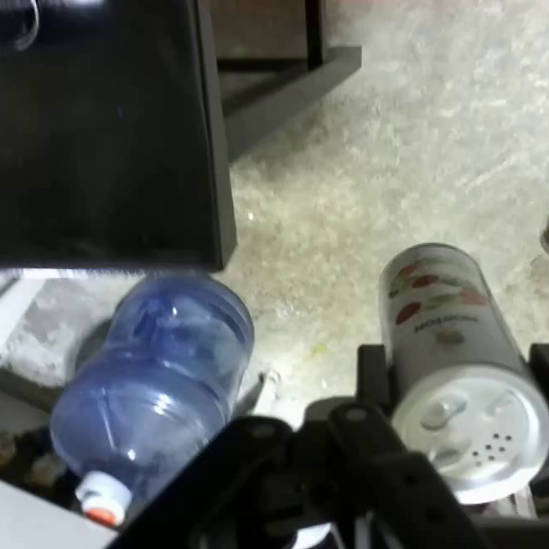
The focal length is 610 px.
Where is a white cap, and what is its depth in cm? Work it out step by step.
Position in the image: (105, 497)
Edge pixels: (77, 487), (127, 508)
Apparent size = √((127 - 77)² + (508 - 487)²) = 54 px
True size ≈ 7.8 cm
Depth = focal length · true size / apparent size = 610 · 7.8 / 54 = 88.1 cm
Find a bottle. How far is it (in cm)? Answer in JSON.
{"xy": [149, 396], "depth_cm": 98.4}
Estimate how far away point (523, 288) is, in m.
1.235
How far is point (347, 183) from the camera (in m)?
1.128
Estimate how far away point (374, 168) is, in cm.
110.8
